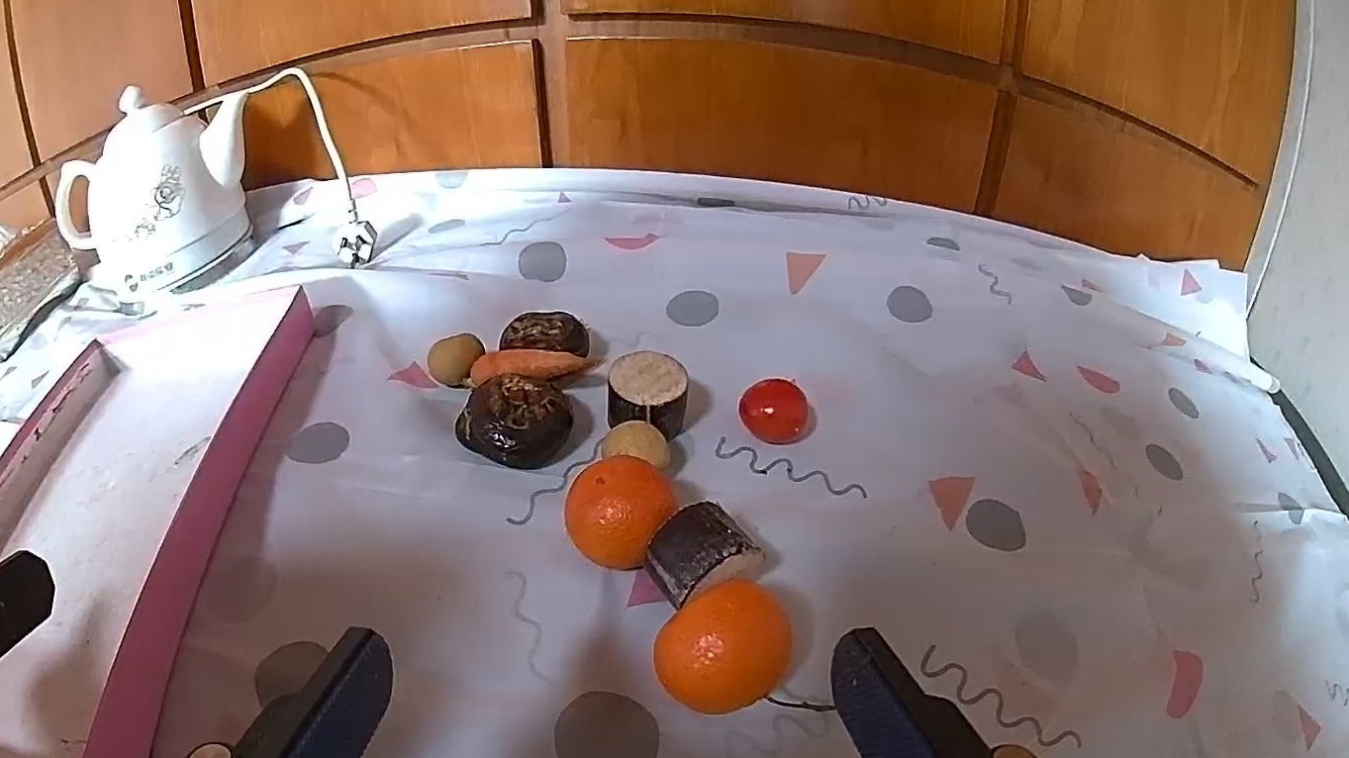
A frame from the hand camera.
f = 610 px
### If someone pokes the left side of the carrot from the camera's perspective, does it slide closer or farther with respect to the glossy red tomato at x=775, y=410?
closer

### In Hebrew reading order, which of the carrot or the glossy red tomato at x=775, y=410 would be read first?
the glossy red tomato

